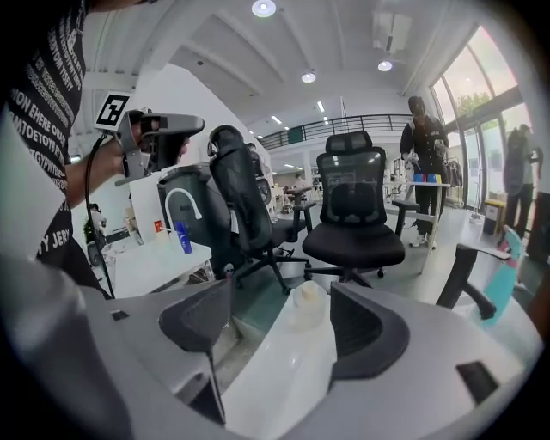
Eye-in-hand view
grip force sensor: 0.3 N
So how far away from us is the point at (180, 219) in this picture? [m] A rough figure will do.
0.96 meters.
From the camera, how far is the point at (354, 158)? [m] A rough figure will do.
0.83 meters.
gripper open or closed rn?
It's open, with the jaws apart.
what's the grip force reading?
The grip force reads 0.3 N.
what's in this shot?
A fisheye view of a bright, high-ceilinged indoor space with black office chairs, white tables, a few people and large windows on the right.
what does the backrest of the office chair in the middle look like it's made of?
It looks like mesh fabric.
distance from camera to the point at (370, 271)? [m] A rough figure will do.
0.89 meters.
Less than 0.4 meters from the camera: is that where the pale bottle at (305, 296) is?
Yes.
